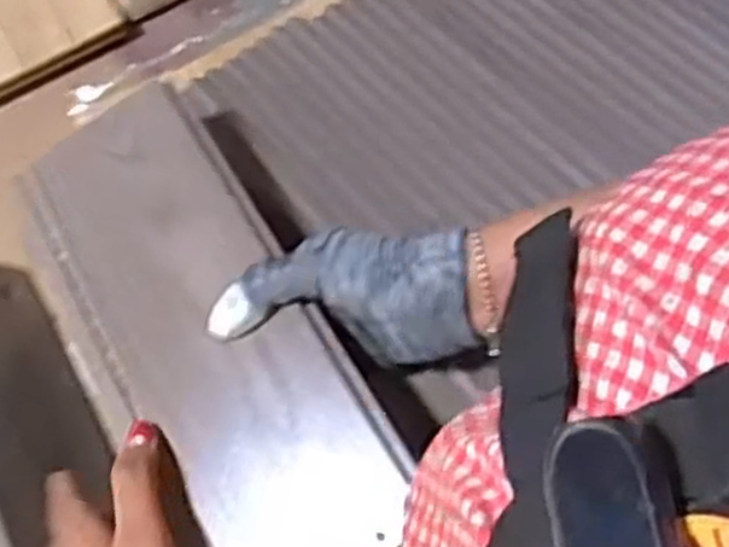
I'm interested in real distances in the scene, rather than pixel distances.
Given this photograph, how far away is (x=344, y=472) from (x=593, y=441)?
0.796 ft

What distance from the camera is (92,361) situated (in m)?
0.507

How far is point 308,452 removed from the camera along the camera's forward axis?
464 millimetres

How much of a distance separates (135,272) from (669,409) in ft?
1.086

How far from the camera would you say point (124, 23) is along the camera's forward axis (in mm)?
786

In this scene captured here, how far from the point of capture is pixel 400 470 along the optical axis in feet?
1.473

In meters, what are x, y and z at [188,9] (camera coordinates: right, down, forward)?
(-0.159, -0.238, 0.810)

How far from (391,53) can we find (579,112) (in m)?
0.137

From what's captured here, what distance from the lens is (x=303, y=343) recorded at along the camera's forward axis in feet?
1.568

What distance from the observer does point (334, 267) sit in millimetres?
467

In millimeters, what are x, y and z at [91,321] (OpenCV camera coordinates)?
(-152, 26, 512)

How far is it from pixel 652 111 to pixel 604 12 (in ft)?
0.301

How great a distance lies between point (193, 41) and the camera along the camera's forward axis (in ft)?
2.607

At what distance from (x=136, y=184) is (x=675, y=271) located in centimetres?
33.9

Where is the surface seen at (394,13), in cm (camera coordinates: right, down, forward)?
(2.1, -19.1, 67.2)

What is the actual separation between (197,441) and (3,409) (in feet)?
0.560

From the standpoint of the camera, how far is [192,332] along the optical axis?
49.0 centimetres

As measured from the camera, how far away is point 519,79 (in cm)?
64.5
